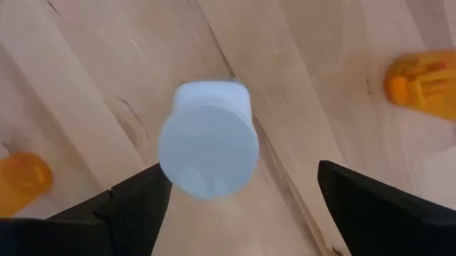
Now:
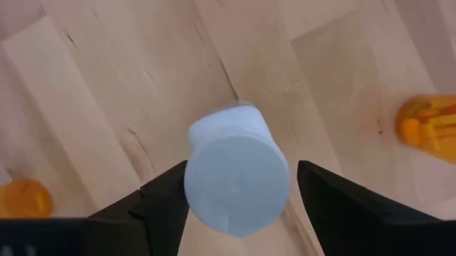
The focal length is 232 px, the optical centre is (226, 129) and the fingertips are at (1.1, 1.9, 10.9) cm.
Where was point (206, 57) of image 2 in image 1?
[194, 24]
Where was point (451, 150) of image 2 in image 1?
[439, 106]
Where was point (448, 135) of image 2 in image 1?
[435, 91]
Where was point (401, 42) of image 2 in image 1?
out of view
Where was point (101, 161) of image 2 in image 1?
[96, 132]
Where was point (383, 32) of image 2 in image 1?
out of view
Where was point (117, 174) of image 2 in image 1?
[113, 145]
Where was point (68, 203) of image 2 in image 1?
[67, 175]
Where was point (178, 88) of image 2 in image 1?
[168, 57]
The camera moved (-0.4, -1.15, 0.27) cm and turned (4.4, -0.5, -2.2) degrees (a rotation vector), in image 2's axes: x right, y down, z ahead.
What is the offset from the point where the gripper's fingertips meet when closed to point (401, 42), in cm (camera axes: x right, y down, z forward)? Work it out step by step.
Match in image 1: out of view, so can't triangulate
Depth by eye ≈ 15.0 cm
Right of the camera ≈ 11.5 cm
Down from the camera ≈ -5.7 cm
From the fingertips = (right, down, depth) − fingertips = (11.5, -5.7, 15.0) − (1.1, 1.9, 10.9) = (10.4, -7.6, 4.1) cm
Is that point where the fingertips would close? no
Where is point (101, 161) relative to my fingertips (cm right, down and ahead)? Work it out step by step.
Match in image 1: (96, 132)
Lens distortion: small
Corrected for the turn = (96, 132) rotated by (-4.4, 0.5, 2.2) degrees = (98, 145)
Shift in y = 145 − 161 = -16 px
Pixels from centre = 145 − 129 = 16 px
Depth = (focal length × move down − pixels from centre × move ahead) / shift = (232 × (-1.15) − 16 × 0.27) / (-16) = (-266.8 − 4.32) / (-16) = -271.12 / (-16) = 16.9 cm
Right of the camera = (x − centre x) × depth / focal length = (101 − 226) × 16.9 / 232 = -9.1 cm
Down from the camera = (y − centre y) × depth / focal length = (161 − 129) × 16.9 / 232 = 2.3 cm
From the fingertips = (right, down, depth) − fingertips = (-9.1, 2.3, 16.9) − (1.1, 1.9, 10.9) = (-10.2, 0.4, 6.0) cm
Is that point where the fingertips would close? no
